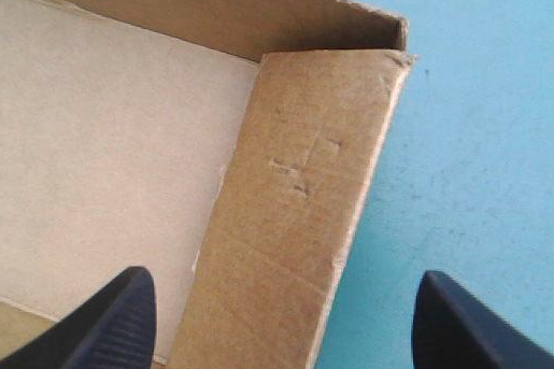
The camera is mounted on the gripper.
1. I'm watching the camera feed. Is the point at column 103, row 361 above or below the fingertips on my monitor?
below
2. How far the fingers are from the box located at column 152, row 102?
~21.4cm
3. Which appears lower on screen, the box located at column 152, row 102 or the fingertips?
the fingertips
